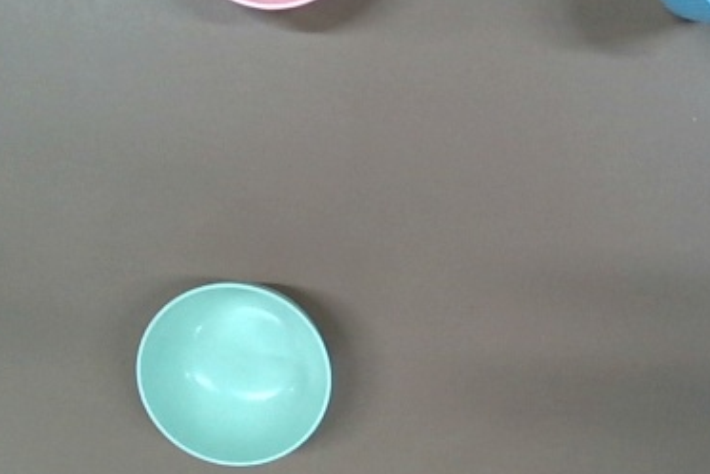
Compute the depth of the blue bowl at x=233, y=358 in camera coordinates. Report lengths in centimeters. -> 56.0
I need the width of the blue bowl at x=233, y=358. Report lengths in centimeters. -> 13.7
